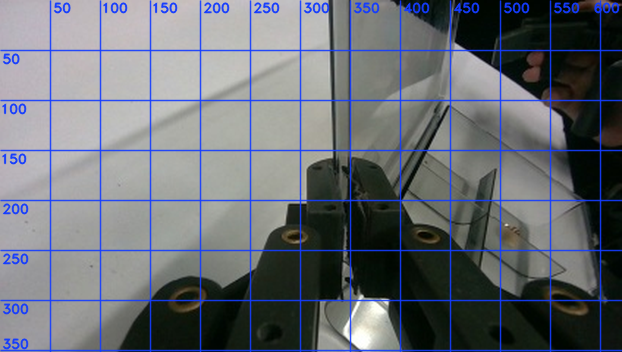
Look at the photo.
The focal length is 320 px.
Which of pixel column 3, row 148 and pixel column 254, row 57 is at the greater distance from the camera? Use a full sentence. Between pixel column 3, row 148 and pixel column 254, row 57, the object deeper in the scene is pixel column 254, row 57.
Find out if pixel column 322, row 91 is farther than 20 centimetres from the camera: Yes
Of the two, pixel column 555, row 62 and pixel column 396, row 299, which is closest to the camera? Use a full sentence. Between pixel column 555, row 62 and pixel column 396, row 299, the one that comes first in depth is pixel column 396, row 299.
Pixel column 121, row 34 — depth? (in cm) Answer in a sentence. The distance between the camera and pixel column 121, row 34 comes out to 22.2 centimetres.
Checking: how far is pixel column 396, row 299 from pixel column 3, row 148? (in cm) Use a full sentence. The direct distance between pixel column 396, row 299 and pixel column 3, row 148 works out to 17.9 centimetres.
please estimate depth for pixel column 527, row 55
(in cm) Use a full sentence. Pixel column 527, row 55 lies at roughly 30.1 centimetres from the camera.
